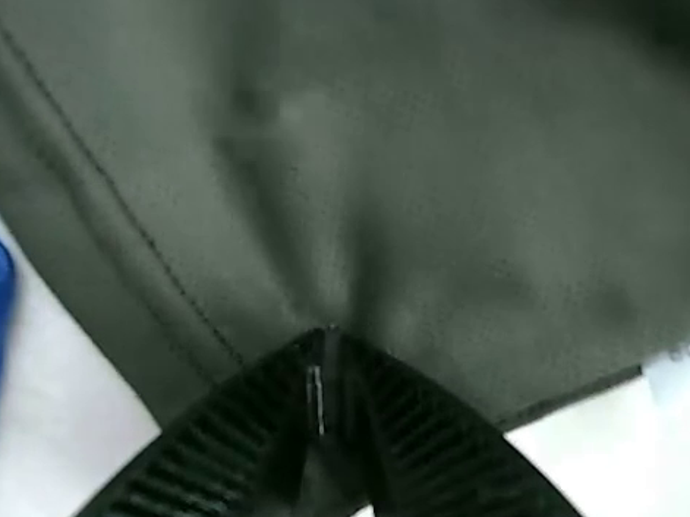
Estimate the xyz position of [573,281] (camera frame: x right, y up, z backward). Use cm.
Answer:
(4.1, -0.4, -11.6)

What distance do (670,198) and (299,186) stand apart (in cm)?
6.6

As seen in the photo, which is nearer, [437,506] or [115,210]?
[437,506]

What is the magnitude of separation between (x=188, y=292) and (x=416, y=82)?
5.5 centimetres

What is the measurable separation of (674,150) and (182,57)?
0.286 ft

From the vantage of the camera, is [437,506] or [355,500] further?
[355,500]

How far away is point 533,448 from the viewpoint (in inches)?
4.98

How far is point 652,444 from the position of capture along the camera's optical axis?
0.125m

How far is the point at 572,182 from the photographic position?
116mm

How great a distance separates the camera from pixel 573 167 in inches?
4.55

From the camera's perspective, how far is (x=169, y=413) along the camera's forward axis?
12.7 centimetres

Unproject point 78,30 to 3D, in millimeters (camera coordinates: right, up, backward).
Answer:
(-45, 38, -114)

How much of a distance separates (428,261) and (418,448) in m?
0.036

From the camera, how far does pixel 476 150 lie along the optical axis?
0.379 feet

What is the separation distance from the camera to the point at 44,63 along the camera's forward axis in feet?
0.377

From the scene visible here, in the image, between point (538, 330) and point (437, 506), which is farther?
point (538, 330)

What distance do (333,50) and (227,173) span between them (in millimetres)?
28

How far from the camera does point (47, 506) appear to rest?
0.460 feet

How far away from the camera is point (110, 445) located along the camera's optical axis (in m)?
0.134

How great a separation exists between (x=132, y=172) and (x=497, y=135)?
0.211 ft

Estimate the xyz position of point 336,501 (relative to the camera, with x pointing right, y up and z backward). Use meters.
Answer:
(-0.002, -0.045, -0.122)
